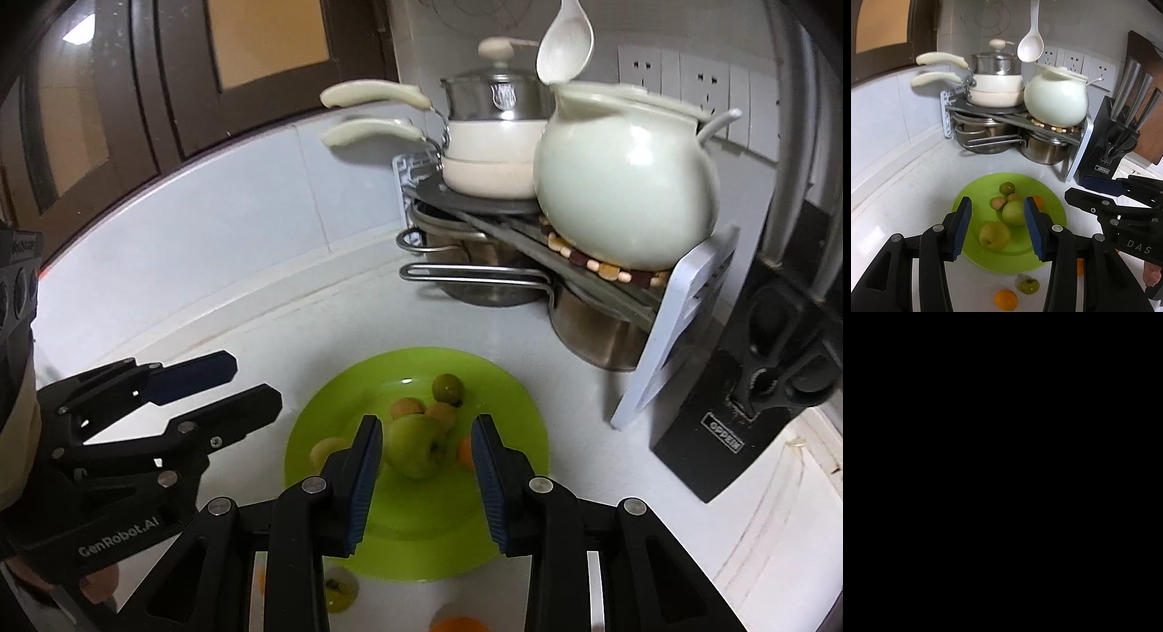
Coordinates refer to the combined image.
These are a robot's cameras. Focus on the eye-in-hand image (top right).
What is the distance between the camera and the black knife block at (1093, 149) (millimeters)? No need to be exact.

308

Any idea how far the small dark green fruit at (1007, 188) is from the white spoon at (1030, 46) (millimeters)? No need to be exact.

356

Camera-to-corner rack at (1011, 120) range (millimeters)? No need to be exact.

327

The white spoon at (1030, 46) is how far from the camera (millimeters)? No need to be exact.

300

